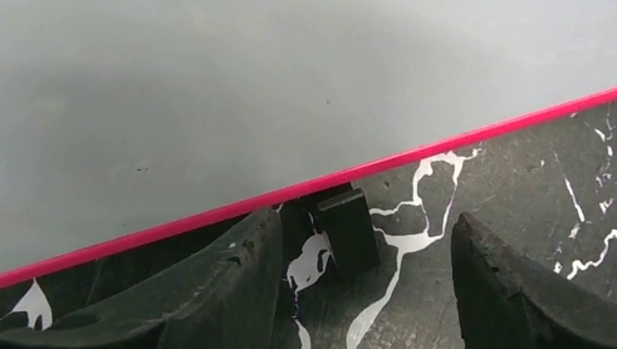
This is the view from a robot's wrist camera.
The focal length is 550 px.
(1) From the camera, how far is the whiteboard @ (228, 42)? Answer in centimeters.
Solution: 17.0 centimeters.
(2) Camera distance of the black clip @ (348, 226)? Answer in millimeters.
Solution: 168 millimeters.
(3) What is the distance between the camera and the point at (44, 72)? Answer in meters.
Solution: 0.169 meters.
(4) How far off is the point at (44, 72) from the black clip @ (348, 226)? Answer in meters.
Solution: 0.102 meters.
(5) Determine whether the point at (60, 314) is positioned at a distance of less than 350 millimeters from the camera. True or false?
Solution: True.
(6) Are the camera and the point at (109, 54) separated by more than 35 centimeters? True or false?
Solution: False.
